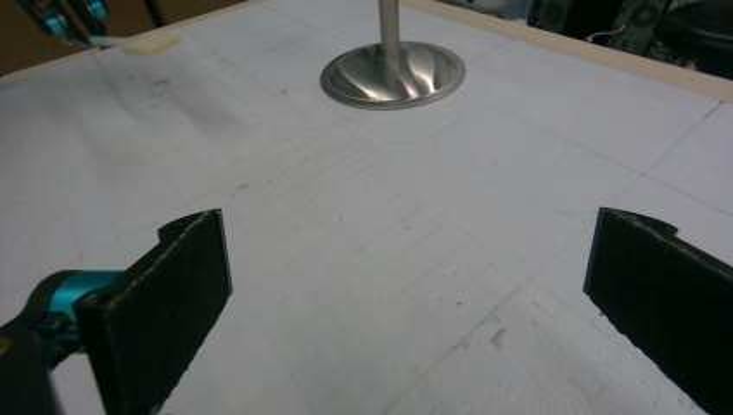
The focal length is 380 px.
What's the distance from my viewpoint to the point at (246, 220)?
Answer:
25.3 centimeters.
Which one is less deep in the scene, the point at (246, 73) or the point at (410, 146)?
Answer:
The point at (410, 146).
Is the point at (344, 33) farther from the camera than the point at (458, 234), or is it the other way around?
Answer:
The point at (344, 33).
